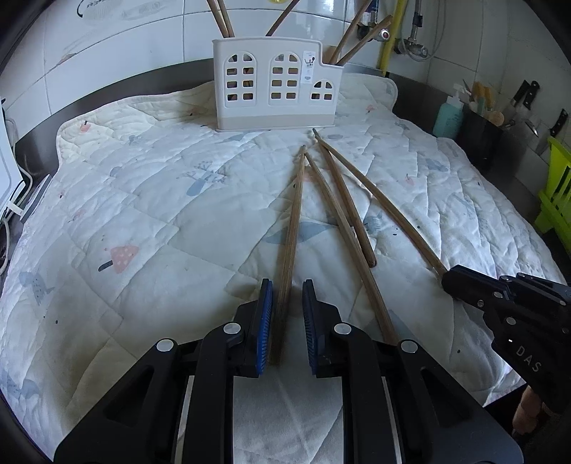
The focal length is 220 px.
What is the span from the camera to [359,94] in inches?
16.40

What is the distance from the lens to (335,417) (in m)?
0.076

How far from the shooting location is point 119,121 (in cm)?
28.1

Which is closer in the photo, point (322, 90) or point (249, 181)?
point (249, 181)

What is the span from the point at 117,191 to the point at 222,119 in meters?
0.179

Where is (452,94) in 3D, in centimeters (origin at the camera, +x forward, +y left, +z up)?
(39.6, -46.5, 38.6)

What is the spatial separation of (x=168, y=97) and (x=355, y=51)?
311 mm

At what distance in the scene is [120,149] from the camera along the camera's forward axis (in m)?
0.261

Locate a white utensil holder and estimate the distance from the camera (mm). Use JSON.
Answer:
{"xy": [275, 89], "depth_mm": 264}

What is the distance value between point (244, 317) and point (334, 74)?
34.0cm

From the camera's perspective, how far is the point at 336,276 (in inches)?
5.36

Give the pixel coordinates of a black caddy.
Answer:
(482, 136)

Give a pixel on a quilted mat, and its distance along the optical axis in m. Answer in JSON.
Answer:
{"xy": [143, 214], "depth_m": 0.163}

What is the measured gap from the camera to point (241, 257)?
0.142m

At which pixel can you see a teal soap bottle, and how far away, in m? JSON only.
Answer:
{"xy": [448, 118], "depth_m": 0.375}

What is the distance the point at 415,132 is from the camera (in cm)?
37.7

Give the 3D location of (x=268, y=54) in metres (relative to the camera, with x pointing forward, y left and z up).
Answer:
(0.221, 0.025, 0.233)

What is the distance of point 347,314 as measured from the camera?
11.8cm

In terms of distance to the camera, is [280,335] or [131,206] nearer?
[280,335]

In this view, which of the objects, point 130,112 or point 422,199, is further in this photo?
point 130,112

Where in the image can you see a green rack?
(557, 200)

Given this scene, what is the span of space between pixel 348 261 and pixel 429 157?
0.899 feet
